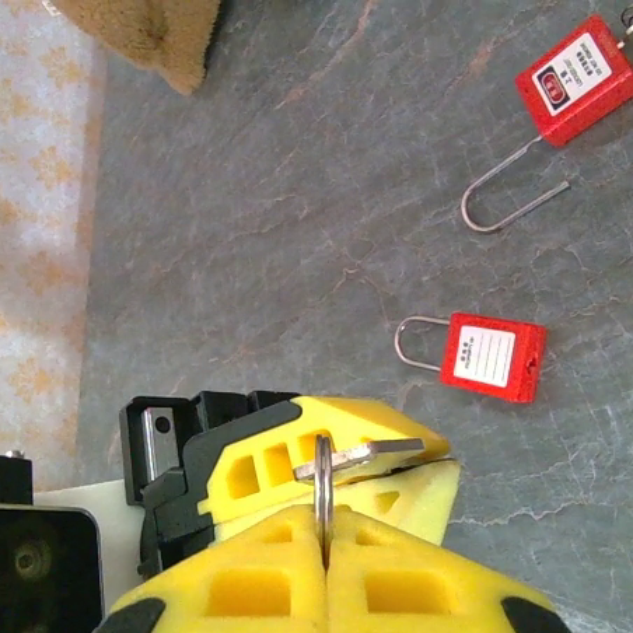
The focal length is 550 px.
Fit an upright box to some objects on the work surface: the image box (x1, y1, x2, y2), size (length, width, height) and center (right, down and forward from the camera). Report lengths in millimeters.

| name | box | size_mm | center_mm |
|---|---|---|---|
| red padlock | [394, 312, 546, 403] | [63, 38, 21] | [86, 19, 286] |

